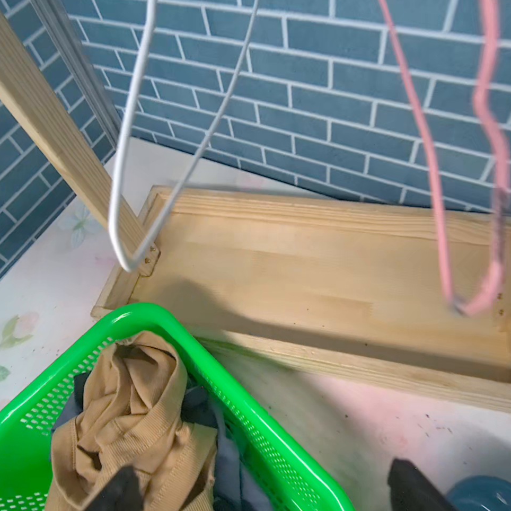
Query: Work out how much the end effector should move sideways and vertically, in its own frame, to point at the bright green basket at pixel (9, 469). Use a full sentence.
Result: The in-plane displacement from the gripper axis to the bright green basket at pixel (9, 469) amounts to 28.1 centimeters to the left and 27.4 centimeters down.
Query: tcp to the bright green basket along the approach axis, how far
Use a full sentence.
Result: Moving straight along its axis, the tool tip reaches the level of the bright green basket after 20.4 centimeters.
